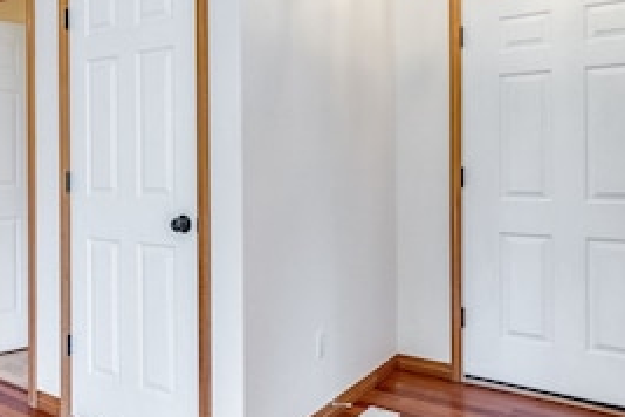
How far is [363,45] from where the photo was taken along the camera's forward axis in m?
3.39

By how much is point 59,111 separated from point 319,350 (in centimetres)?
155

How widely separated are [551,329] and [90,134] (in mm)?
2412

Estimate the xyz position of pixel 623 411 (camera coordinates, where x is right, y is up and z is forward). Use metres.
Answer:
(1.32, -0.90, 3.45)

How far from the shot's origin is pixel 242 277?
2359 mm

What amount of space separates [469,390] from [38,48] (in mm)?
2726

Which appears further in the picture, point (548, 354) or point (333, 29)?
point (548, 354)

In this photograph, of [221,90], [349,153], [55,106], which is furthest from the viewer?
[349,153]

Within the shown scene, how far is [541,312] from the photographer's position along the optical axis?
3.61 metres

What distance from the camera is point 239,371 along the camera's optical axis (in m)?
2.37

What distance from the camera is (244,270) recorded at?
2.36 m

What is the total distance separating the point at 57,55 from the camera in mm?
2711

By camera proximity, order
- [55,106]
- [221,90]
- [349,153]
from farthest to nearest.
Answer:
[349,153], [55,106], [221,90]

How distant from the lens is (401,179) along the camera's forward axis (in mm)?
3875

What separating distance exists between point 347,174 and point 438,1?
1169mm

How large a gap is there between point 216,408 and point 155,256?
62 centimetres

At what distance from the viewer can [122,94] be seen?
2.57m

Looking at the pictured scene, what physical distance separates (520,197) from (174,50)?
1.99 metres

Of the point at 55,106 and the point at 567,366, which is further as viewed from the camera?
the point at 567,366

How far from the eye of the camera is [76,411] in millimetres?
2773

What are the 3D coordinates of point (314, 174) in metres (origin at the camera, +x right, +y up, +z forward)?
(-0.01, 0.15, 2.89)

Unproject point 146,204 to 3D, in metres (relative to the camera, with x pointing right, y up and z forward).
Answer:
(-0.67, 0.01, 2.55)

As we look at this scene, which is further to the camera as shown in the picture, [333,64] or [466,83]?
[466,83]
